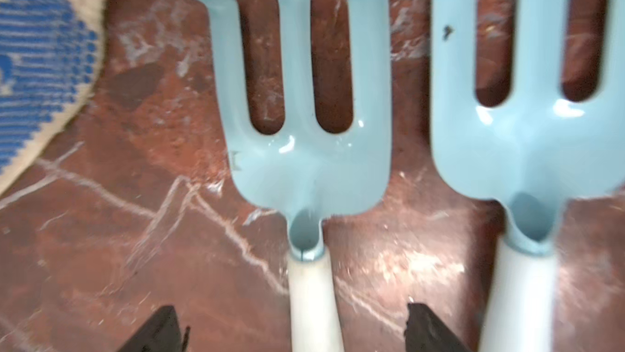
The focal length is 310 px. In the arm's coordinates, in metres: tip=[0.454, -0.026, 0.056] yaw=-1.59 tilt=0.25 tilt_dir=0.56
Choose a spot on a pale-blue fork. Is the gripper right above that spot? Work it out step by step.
Pale-blue fork: pixel (310, 138)
Going straight down, the gripper lands at: (300, 268)
Offset right in the image ≈ 0.002 m
Offset up in the image ≈ 0.047 m
Image right, in the arm's axes = (cos(yaw), sin(yaw)) = (cos(-1.59), sin(-1.59)) = (-0.019, -1.000)
Image up, in the arm's axes = (-sin(yaw), cos(yaw)) = (1.000, -0.019)
Move = offset right × image right + offset up × image up = 0.002 × (-0.019, -1.000) + 0.047 × (1.000, -0.019) = (0.047, -0.003) m
Goal = tip + move = (0.454, -0.026) + (0.047, -0.003) = (0.501, -0.029) m
Length of the move = √(0.047² + (-0.003)²) = 0.047 m
Lined up (within 0.02 m)? 0.047 ≥ 0.02, so no
